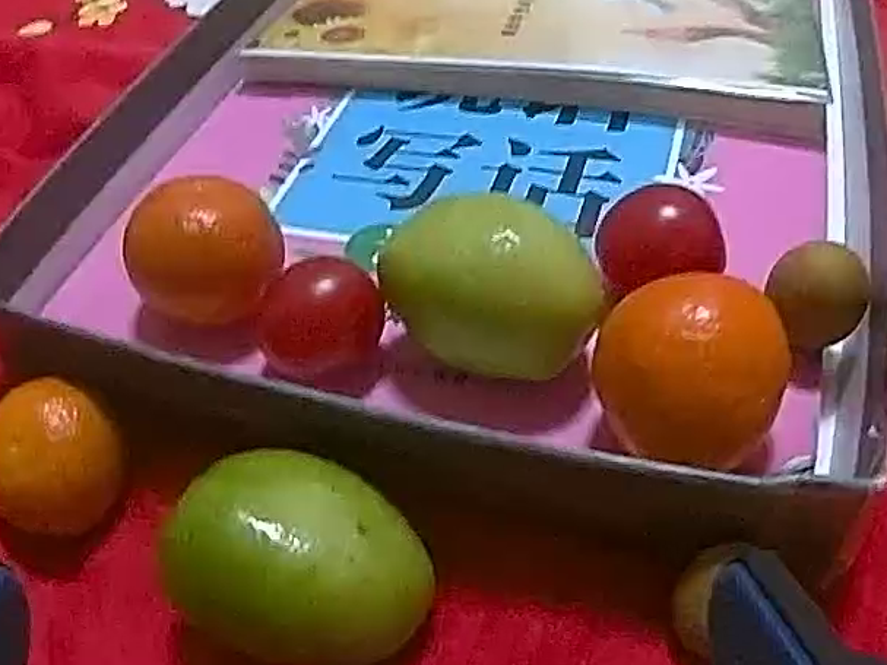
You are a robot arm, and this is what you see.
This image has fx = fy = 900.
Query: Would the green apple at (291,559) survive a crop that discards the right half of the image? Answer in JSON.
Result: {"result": "yes"}
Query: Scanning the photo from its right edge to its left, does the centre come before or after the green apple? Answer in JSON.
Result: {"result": "before"}
